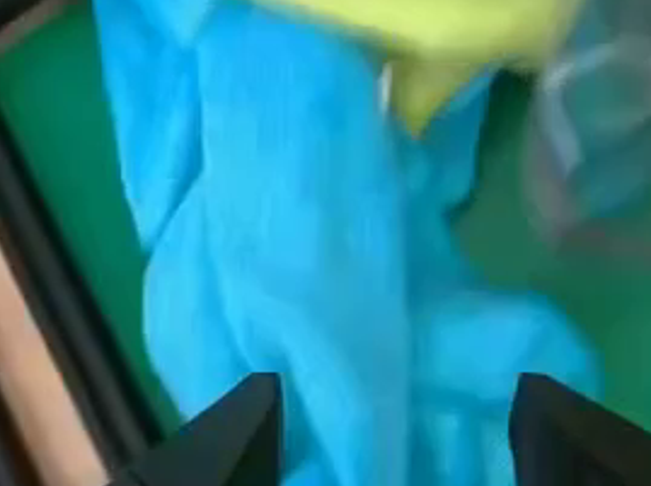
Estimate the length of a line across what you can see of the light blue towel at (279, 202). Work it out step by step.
Real size ≈ 13.1 cm
Edge pixels: (148, 254), (479, 125)
Apparent size = sqrt((479 - 148)^2 + (254 - 125)^2) = 355 px
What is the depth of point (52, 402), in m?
0.324
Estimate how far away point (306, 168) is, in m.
0.257
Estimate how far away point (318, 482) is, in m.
0.248
